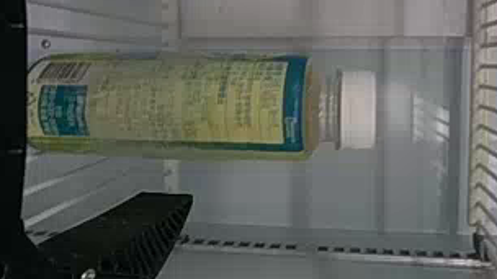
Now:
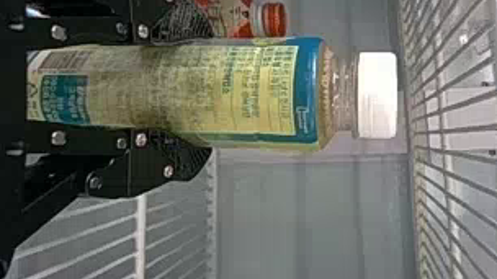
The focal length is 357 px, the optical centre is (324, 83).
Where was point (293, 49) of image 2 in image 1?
moved
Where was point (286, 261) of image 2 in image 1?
[279, 182]
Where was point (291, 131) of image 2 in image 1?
moved
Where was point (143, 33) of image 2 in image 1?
moved
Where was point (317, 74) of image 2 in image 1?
moved
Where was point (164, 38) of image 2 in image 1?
moved
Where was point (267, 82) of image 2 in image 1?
moved
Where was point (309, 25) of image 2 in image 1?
out of view
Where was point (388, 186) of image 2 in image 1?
[428, 87]
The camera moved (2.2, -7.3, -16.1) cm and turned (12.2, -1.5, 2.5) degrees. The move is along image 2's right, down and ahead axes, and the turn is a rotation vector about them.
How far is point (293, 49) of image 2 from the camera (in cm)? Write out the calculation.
In image 1: it moved, so can't triangulate
Depth: about 15.7 cm
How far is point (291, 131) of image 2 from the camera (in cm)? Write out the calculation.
In image 1: it moved, so can't triangulate
Depth: about 15.3 cm
